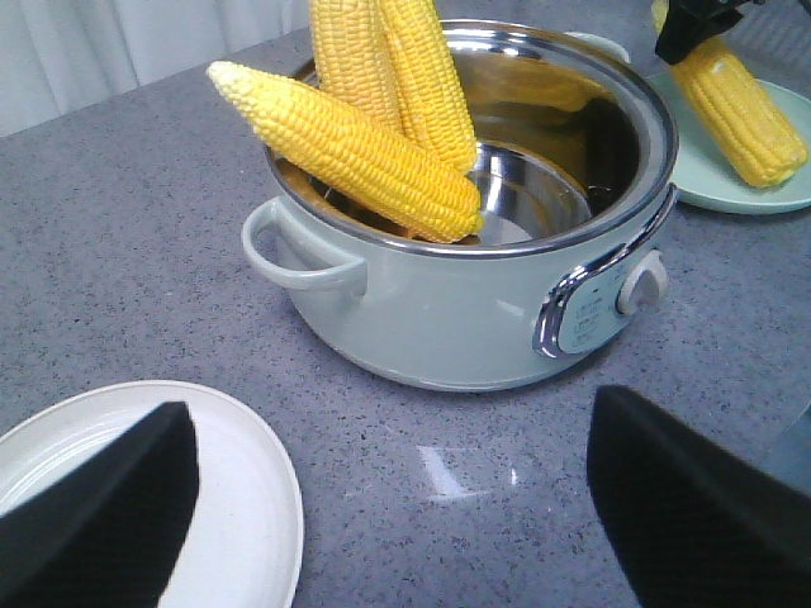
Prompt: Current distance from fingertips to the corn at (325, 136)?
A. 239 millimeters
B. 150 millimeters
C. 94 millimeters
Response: A.

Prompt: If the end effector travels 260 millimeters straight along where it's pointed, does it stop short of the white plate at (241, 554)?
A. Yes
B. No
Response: B.

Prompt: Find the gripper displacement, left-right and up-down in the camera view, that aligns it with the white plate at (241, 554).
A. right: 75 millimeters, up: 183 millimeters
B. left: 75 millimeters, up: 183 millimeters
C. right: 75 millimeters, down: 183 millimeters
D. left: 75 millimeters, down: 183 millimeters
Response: D.

